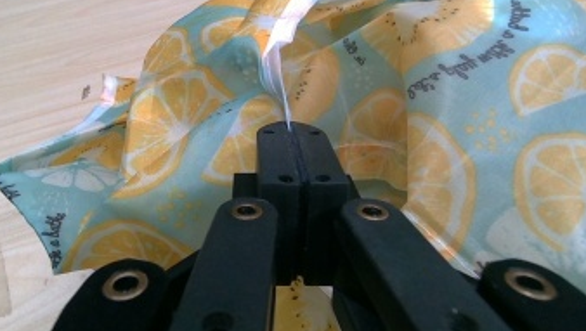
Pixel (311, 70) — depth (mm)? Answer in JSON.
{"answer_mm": 144}
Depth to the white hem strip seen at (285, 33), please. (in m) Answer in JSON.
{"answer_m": 0.136}
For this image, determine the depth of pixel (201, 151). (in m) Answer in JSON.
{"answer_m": 0.123}
